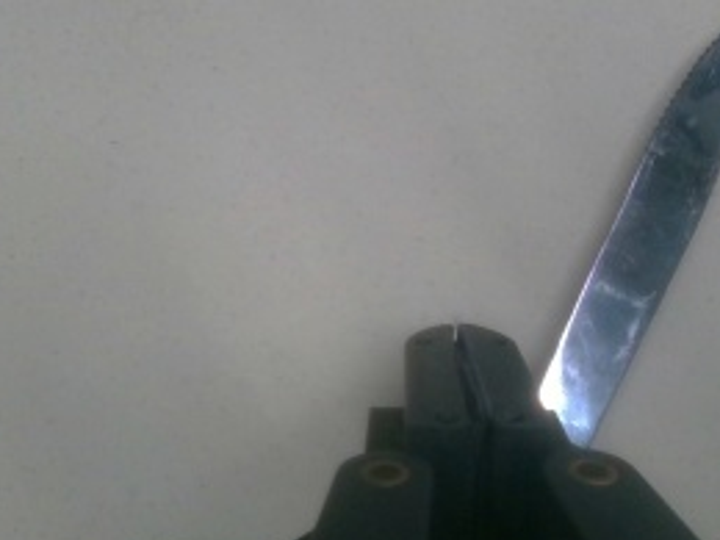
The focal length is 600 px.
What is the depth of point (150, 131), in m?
0.12
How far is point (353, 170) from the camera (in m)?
0.12
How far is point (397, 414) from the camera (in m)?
0.09
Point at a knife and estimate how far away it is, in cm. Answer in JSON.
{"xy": [668, 195], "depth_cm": 12.5}
